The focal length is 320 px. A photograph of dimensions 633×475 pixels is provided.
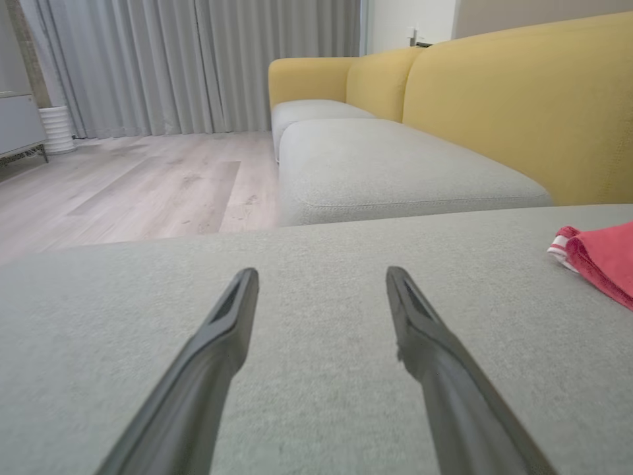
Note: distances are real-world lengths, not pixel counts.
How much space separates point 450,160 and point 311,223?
0.379 metres

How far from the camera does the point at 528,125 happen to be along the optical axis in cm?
78.4

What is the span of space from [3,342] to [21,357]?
33 mm

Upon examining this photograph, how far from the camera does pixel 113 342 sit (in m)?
0.221

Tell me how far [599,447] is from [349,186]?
52.7 cm

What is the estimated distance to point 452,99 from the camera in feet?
3.687

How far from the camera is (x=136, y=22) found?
2995 millimetres

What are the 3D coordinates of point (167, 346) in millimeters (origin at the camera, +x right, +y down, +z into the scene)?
(-102, 74, 216)

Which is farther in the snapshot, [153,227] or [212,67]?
[212,67]

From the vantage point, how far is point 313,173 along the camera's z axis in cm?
70.4

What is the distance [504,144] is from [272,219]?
0.876 metres

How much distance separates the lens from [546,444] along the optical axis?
0.495 feet

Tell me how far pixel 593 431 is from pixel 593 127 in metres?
0.694

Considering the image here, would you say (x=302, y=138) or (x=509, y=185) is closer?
(x=509, y=185)

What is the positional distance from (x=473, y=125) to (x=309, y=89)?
6.195ft

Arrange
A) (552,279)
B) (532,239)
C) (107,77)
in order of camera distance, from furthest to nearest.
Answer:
(107,77)
(532,239)
(552,279)

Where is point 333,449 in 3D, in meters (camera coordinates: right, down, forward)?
(0.008, 0.105, 0.153)

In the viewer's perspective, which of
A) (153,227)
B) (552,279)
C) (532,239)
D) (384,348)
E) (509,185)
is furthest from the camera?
(153,227)

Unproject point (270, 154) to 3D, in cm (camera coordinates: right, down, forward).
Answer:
(-35.4, -63.9, 249.3)

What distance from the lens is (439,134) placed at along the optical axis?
4.016ft

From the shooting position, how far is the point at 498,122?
88.7cm

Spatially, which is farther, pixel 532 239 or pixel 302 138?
pixel 302 138

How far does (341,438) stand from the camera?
0.158 meters
